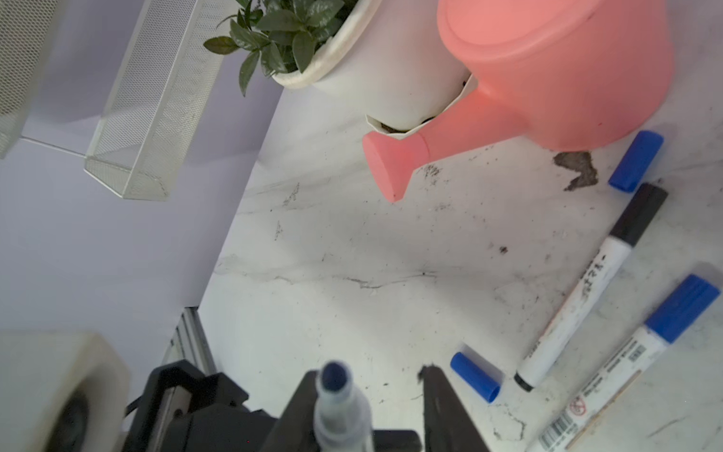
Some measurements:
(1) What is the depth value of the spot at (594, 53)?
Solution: 13.7 centimetres
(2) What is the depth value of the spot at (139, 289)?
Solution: 63.0 centimetres
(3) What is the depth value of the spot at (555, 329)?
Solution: 19.7 centimetres
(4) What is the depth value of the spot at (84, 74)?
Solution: 46.1 centimetres
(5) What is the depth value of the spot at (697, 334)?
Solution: 16.3 centimetres
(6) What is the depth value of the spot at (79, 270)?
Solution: 56.5 centimetres
